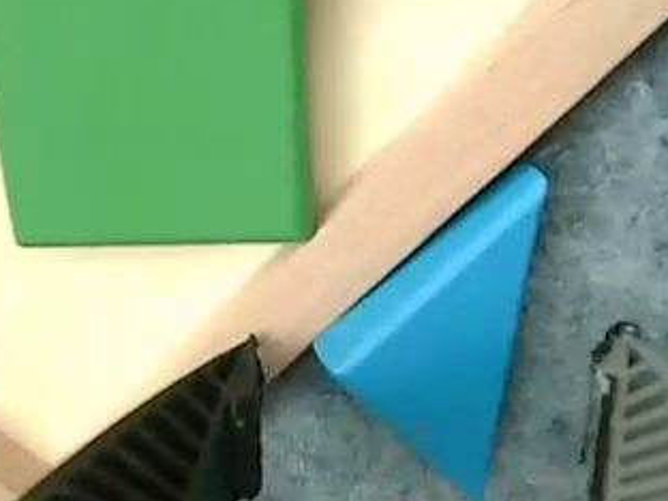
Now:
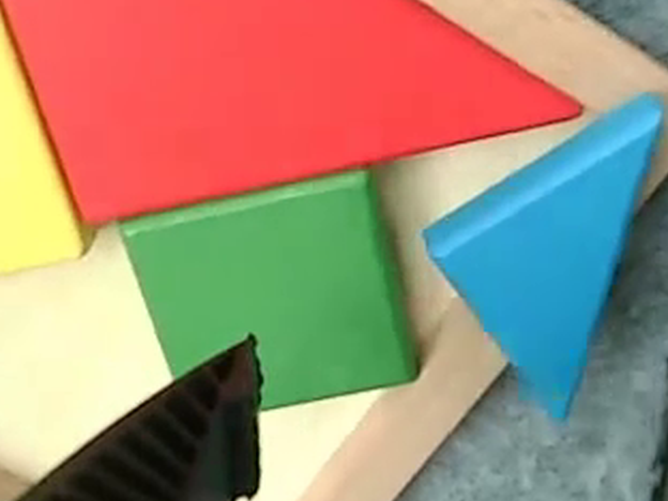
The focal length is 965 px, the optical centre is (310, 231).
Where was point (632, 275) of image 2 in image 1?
[554, 146]
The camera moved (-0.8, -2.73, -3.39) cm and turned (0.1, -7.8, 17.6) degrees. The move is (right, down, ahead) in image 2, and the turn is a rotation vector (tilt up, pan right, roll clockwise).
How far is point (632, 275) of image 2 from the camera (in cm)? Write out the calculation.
Match in image 1: (554, 146)
Lens distortion: small
Without the rotation = (554, 146) rotated by (-0.1, 7.8, -17.6) degrees = (658, 51)
Disparity in y = 51 - 275 = -224 px
Pixels from centre = 51 - 231 = -180 px
Depth = (focal length * move down - pixels from centre * move ahead) / disparity = (965 * (-2.73) - (-180) * (-3.39)) / (-224) = (-2634.45 - 610.2) / (-224) = -3244.65 / (-224) = 14.5 cm
